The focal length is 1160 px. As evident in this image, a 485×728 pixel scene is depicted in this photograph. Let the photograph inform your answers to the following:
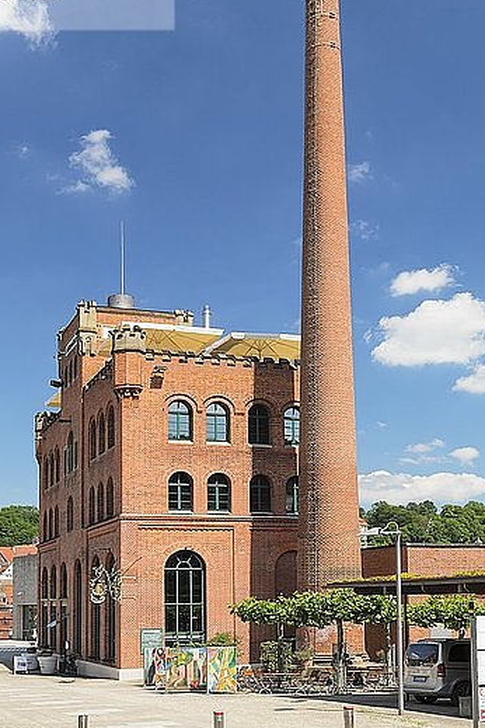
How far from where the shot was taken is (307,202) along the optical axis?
46.6 metres

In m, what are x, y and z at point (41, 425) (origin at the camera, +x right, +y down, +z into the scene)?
(-11.46, 3.51, 66.26)

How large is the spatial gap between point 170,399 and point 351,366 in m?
7.76

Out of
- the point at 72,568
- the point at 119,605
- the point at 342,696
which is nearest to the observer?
the point at 342,696

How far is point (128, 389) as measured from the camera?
46805mm

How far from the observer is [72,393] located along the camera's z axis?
57380mm

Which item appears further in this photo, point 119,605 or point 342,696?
point 119,605

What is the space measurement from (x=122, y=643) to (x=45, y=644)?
18.6m

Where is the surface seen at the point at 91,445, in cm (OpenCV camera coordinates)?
(-694, 374, 5357)

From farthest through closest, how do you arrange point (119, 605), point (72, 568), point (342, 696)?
point (72, 568)
point (119, 605)
point (342, 696)

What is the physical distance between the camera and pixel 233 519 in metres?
48.6

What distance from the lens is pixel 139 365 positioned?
1859 inches

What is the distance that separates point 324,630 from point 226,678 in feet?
26.0

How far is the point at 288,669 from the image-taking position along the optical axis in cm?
4216

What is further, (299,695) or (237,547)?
(237,547)

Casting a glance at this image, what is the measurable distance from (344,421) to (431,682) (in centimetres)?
1486

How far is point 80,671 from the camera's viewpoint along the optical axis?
51.7 m

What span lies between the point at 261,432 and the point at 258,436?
246 mm

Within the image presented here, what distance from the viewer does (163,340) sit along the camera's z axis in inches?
2171

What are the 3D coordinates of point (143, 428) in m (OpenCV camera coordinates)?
(-4.02, 2.62, 47.33)

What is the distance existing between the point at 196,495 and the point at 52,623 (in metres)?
16.6

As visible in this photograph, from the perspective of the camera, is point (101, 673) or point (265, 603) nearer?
point (265, 603)

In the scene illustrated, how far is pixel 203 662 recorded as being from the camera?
37.8 meters
